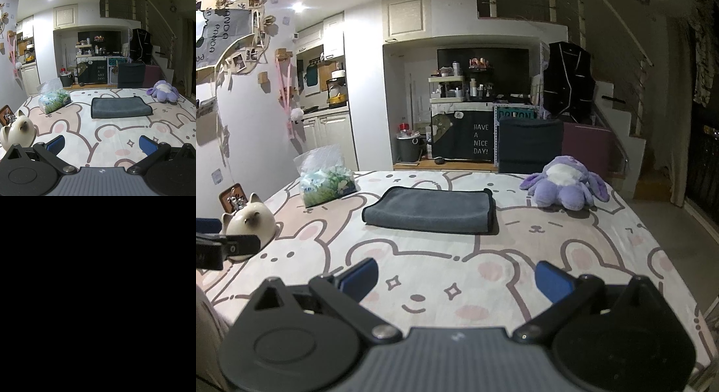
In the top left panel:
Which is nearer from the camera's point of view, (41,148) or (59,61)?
(41,148)

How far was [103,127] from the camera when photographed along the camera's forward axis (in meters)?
0.44

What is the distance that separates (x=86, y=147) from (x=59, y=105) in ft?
1.00

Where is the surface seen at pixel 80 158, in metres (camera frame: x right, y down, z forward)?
(-0.056, 0.183, 0.307)

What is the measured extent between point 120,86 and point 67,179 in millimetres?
1399

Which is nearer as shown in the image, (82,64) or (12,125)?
(12,125)

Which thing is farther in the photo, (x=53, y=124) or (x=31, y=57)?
(x=31, y=57)

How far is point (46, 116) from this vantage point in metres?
0.51

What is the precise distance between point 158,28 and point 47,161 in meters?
2.60

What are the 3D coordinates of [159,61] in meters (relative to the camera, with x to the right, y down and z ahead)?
(1.280, -0.812, 2.035)

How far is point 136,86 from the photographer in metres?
1.42

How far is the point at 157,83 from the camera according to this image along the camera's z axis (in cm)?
70.2

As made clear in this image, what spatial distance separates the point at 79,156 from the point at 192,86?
129.20 inches

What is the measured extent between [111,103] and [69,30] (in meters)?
2.10

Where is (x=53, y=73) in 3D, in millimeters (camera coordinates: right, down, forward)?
(-897, -511, 2097)

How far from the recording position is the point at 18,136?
0.969 feet

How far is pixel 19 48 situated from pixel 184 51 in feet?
14.12

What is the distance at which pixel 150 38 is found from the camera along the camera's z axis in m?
1.80

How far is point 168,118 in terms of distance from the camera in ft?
1.52

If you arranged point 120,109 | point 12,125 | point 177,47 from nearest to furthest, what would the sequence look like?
1. point 12,125
2. point 120,109
3. point 177,47

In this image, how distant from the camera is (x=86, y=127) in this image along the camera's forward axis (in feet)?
1.43

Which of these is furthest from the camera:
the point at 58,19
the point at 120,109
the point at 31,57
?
the point at 31,57

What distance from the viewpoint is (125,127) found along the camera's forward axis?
430 millimetres
